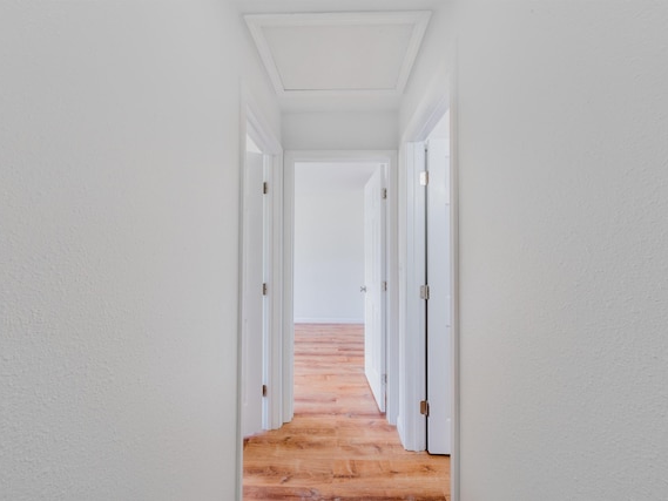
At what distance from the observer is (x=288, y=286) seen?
2.48 m

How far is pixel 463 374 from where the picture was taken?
122cm

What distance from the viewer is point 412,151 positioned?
2.18 m

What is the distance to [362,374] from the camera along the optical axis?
3562 millimetres

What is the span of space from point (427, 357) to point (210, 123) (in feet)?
5.71

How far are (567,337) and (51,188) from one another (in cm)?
94

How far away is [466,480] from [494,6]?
1448mm

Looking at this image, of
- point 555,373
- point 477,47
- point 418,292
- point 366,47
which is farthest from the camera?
point 418,292

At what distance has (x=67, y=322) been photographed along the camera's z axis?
609mm

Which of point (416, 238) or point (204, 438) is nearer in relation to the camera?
point (204, 438)

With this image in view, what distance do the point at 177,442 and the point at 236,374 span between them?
0.48 m

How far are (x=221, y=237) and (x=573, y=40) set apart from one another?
114cm

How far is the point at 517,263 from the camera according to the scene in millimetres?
853

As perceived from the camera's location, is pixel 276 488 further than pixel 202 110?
Yes

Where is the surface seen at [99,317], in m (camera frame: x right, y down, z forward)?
(-0.45, 0.13, 0.68)

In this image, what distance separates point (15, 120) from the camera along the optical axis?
52cm

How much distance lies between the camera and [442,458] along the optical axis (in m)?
2.10

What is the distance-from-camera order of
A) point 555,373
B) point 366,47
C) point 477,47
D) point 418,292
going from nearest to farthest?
point 555,373
point 477,47
point 366,47
point 418,292

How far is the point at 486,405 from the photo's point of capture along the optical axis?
3.39ft

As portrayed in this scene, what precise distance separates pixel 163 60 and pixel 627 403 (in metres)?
1.20

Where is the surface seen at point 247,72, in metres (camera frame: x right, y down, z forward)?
(-0.40, -0.83, 1.65)

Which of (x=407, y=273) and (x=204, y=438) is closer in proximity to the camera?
(x=204, y=438)

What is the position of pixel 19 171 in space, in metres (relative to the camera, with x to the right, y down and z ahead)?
(-0.47, -0.12, 0.52)
